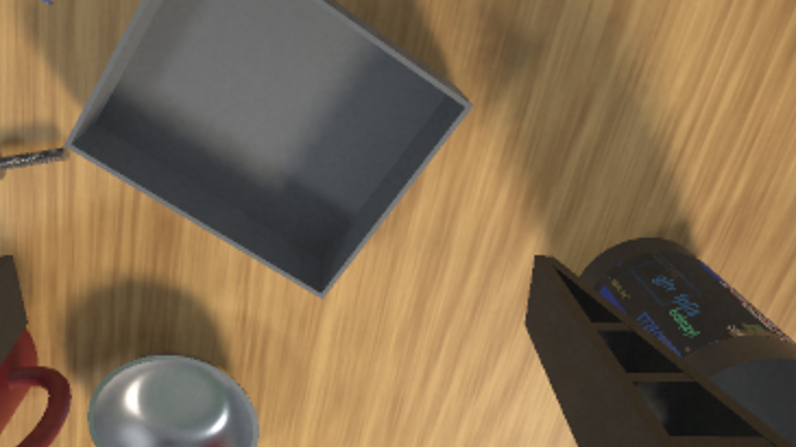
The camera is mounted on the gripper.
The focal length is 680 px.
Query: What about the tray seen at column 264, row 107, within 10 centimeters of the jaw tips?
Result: No
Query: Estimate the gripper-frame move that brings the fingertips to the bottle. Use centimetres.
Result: 15.4 centimeters right, then 7.1 centimeters down, then 8.4 centimeters forward
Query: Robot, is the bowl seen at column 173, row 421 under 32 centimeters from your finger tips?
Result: Yes
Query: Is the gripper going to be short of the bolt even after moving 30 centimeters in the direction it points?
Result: No
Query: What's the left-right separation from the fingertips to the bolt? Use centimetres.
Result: 13.2 centimeters left
